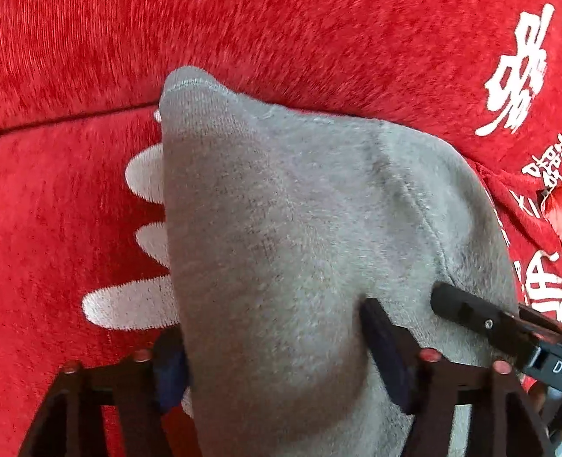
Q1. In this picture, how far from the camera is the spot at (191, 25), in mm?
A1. approx. 116 mm

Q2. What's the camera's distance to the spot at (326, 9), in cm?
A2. approx. 12.0 cm

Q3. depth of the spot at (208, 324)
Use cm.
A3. approx. 9.8 cm

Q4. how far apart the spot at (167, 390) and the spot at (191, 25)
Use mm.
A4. approx. 179 mm

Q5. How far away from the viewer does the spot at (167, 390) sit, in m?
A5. approx. 0.067 m

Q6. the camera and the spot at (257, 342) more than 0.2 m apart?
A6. no

